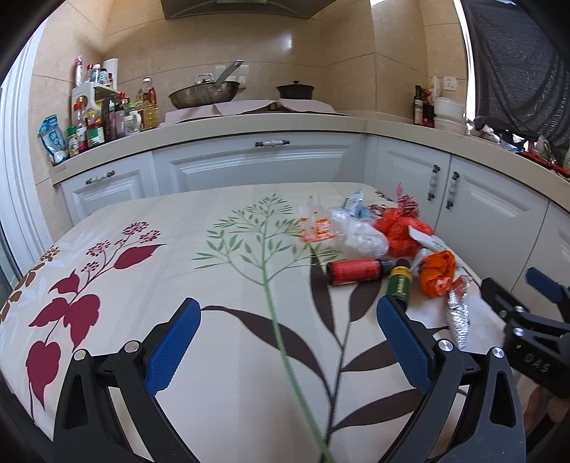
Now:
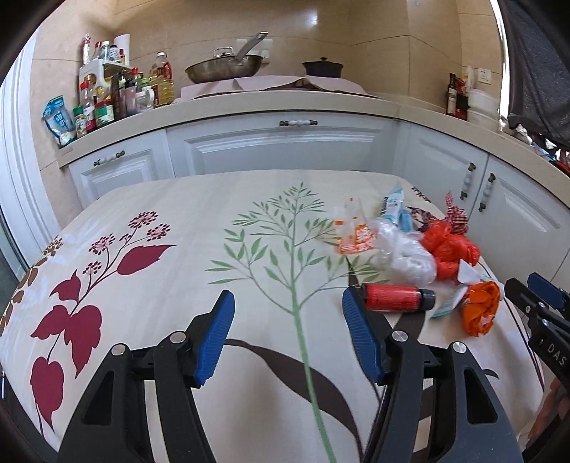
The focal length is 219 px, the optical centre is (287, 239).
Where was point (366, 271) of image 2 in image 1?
[327, 253]
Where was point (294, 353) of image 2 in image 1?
[264, 313]
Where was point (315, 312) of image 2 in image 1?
[282, 283]
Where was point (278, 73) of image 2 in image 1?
[253, 98]
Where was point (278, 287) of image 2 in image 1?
[251, 268]
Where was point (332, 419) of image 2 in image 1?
[299, 363]
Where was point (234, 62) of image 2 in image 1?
[213, 89]
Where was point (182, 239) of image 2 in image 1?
[170, 239]
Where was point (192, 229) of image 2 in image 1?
[179, 232]
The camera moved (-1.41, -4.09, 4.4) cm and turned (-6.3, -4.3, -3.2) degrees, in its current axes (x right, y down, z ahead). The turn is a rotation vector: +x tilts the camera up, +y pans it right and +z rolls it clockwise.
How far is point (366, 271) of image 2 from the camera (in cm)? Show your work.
Same point in image 1: (327, 253)
Lens distortion: small
With the camera's turn undone = (327, 253) rotated by (6.3, 4.3, 3.2) degrees = (344, 232)
Disparity in y = 232 - 271 = -39 px
Pixels from centre = 232 - 239 = -7 px
Depth = (focal length * move down - pixels from centre * move ahead) / disparity = (219 * (-4.09) - (-7) * 4.4) / (-39) = (-895.71 - (-30.8)) / (-39) = -864.91 / (-39) = 22.2 cm
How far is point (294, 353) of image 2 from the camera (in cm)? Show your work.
Same point in image 1: (264, 313)
Lens distortion: too large to triangulate
Estimated depth: about 14.6 cm
